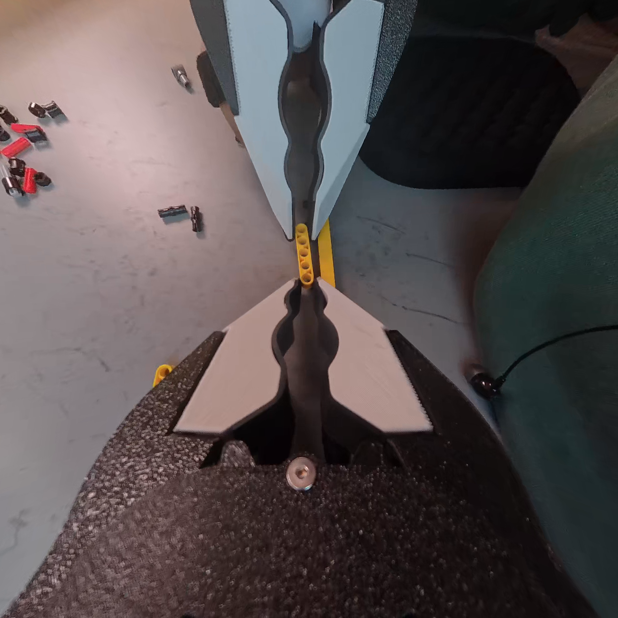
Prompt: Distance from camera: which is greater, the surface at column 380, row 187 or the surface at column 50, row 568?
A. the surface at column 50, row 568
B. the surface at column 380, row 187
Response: B

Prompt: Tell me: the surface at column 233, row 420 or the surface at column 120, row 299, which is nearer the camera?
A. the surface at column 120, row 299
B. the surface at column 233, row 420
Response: B

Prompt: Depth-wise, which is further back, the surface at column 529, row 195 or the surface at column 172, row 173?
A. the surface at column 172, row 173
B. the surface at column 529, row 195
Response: A

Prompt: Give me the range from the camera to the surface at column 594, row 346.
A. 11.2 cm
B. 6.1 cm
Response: A

